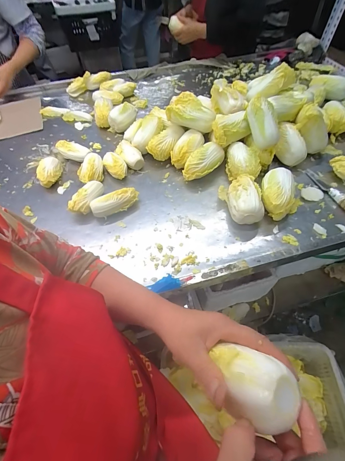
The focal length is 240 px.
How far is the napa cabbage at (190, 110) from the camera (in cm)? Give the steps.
Endpoints: (169, 103), (215, 119)
Real size: about 14.9 cm
Size in pixels = sqrt((215 - 169)^2 + (119 - 103)^2) = 49 px
Distance from the camera = focal length * real size / size in pixels = 240 * 14.9 / 49 = 73.0 cm
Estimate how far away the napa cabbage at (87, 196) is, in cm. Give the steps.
Endpoints: (97, 181), (73, 212)
Real size: about 10.3 cm
Size in pixels = sqrt((97 - 73)^2 + (212 - 181)^2) = 39 px
Distance from the camera = focal length * real size / size in pixels = 240 * 10.3 / 39 = 63.4 cm
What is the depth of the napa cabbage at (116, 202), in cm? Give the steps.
Endpoints: (91, 210), (138, 194)
Real size: about 13.0 cm
Size in pixels = sqrt((138 - 91)^2 + (210 - 194)^2) = 50 px
Distance from the camera = focal length * real size / size in pixels = 240 * 13.0 / 50 = 62.4 cm
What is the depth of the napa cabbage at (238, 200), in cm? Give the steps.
Endpoints: (232, 180), (255, 223)
Real size: about 12.1 cm
Size in pixels = sqrt((255 - 232)^2 + (223 - 180)^2) = 49 px
Distance from the camera = focal length * real size / size in pixels = 240 * 12.1 / 49 = 59.3 cm
